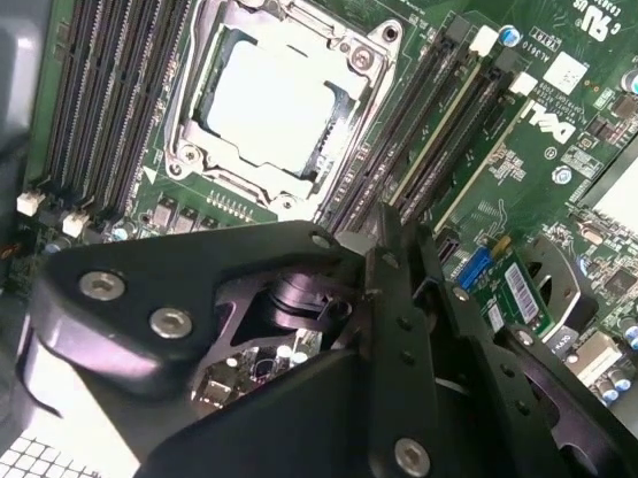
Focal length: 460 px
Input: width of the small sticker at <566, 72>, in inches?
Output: Maybe 0.5 in.
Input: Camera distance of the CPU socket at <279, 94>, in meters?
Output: Its depth is about 0.179 m.
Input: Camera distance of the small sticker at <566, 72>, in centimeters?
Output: Depth: 17.6 cm.
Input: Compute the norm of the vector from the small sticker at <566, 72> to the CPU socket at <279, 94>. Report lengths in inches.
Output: ~4.4 in
